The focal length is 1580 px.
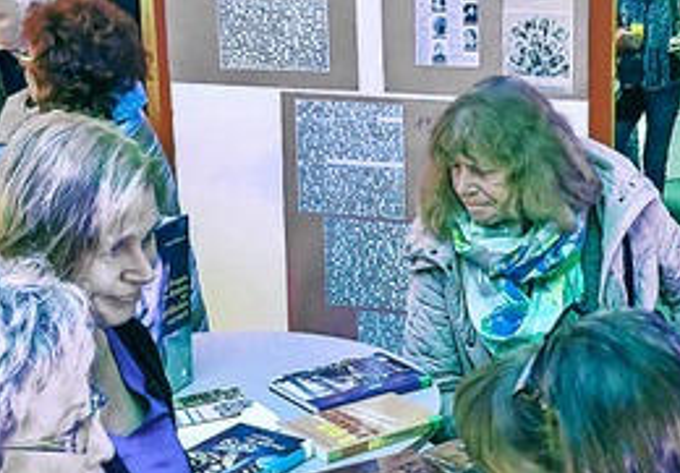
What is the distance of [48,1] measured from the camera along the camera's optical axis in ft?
13.8

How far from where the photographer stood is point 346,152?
4290mm

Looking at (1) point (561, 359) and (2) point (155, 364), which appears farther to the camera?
(2) point (155, 364)

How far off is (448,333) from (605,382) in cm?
178

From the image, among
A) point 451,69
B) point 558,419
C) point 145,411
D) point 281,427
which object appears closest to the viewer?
point 558,419

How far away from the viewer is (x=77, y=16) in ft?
12.2

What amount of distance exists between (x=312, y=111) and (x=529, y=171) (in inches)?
52.7

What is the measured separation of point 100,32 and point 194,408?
3.19ft

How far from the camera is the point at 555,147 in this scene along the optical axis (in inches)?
122

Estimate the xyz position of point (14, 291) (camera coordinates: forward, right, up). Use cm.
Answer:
(164, -33, -6)

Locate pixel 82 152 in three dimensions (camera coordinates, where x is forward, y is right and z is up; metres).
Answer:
(2.56, -0.41, 0.13)

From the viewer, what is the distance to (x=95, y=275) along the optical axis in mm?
2554

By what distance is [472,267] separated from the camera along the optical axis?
10.5 ft

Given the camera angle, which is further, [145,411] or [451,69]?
[451,69]

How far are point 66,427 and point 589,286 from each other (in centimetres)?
173

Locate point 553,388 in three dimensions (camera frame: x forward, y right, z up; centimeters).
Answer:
(155, 21, -15)

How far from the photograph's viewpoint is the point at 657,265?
3.23 meters

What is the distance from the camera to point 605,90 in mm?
3893

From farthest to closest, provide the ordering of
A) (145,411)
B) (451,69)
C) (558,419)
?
1. (451,69)
2. (145,411)
3. (558,419)

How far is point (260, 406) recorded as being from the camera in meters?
3.29

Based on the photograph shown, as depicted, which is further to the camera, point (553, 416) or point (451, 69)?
point (451, 69)

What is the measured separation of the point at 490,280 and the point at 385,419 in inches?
13.8

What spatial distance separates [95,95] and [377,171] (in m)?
0.87
